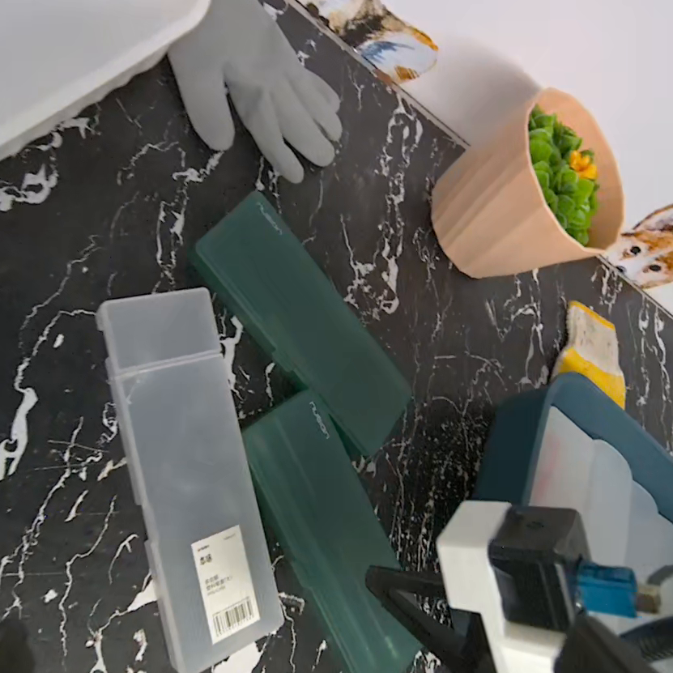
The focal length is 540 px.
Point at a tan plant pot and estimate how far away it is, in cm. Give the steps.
Position in the image: (497, 227)
Edge pixels: (483, 140), (579, 259)
Size in pixels = sqrt((579 - 483)**2 + (259 - 140)**2) = 153 px
Physical size ~ 12.2 cm
Distance = focal length * physical size / size in pixels = 540 * 12.2 / 153 = 43.1 cm
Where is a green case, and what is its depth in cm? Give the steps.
Position in the image: (260, 271)
Edge pixels: (220, 221), (390, 433)
Size in pixels = sqrt((390 - 220)**2 + (433 - 221)**2) = 272 px
Physical size ~ 19.3 cm
Distance = focal length * physical size / size in pixels = 540 * 19.3 / 272 = 38.3 cm
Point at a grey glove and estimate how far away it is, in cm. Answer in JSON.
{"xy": [238, 55], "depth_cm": 40.7}
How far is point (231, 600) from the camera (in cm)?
32.9
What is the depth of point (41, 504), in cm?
30.7
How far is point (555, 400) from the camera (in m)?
0.497
